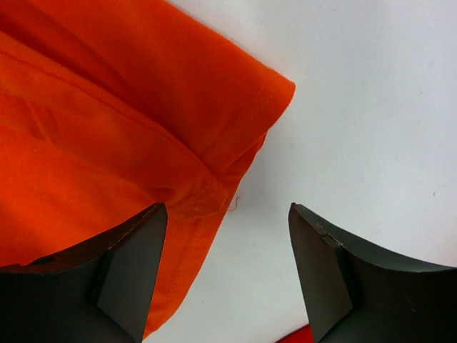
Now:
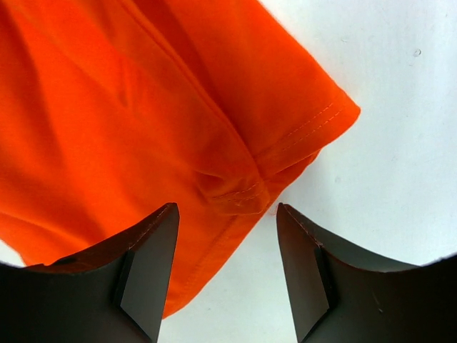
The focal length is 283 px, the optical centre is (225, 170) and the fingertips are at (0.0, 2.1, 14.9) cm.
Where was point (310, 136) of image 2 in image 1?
[250, 124]
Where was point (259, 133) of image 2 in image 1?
[198, 132]
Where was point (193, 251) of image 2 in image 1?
[168, 259]
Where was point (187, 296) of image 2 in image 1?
[174, 303]
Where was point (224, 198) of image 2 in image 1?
[180, 205]
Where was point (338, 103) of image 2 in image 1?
[269, 84]
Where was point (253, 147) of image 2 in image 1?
[195, 148]
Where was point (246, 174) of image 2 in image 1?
[195, 177]
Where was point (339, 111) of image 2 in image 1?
[273, 92]
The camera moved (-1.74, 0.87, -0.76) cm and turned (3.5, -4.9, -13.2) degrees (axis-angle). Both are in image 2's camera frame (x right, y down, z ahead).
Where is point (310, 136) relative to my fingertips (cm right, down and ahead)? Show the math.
In image 1: (250, 124)
Lens distortion: small
Without the rotation = (250, 124) rotated by (-3.5, 4.9, 13.2) degrees = (282, 151)
Parallax in x = 282 − 310 = -28 px
Pixels from centre = 282 − 225 = 57 px
Depth = (focal length × move right − pixels from centre × move ahead) / parallax = (283 × (-1.74) − 57 × (-0.76)) / (-28) = (-492.42 − (-43.32)) / (-28) = -449.1 / (-28) = 16.0 cm
Right of the camera = (x − centre x) × depth / focal length = (310 − 225) × 16.0 / 283 = 4.8 cm
Down from the camera = (y − centre y) × depth / focal length = (136 − 170) × 16.0 / 283 = -1.9 cm
Offset = (right, down, depth) − fingertips = (4.8, -1.9, 16.0) − (0.0, 2.1, 14.9) = (4.8, -4.0, 1.1) cm
Is that point where the fingertips would close? no
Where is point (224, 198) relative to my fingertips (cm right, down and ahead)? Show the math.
In image 1: (180, 205)
Lens distortion: small
Without the rotation = (180, 205) rotated by (-3.5, 4.9, 13.2) degrees = (195, 214)
Parallax in x = 195 − 224 = -29 px
Pixels from centre = 195 − 225 = -30 px
Depth = (focal length × move right − pixels from centre × move ahead) / parallax = (283 × (-1.74) − (-30) × (-0.76)) / (-29) = (-492.42 − 22.8) / (-29) = -515.22 / (-29) = 17.8 cm
Right of the camera = (x − centre x) × depth / focal length = (224 − 225) × 17.8 / 283 = -0.1 cm
Down from the camera = (y − centre y) × depth / focal length = (198 − 170) × 17.8 / 283 = 1.8 cm
Offset = (right, down, depth) − fingertips = (-0.1, 1.8, 17.8) − (0.0, 2.1, 14.9) = (-0.1, -0.3, 2.9) cm
Is that point where the fingertips would close? no
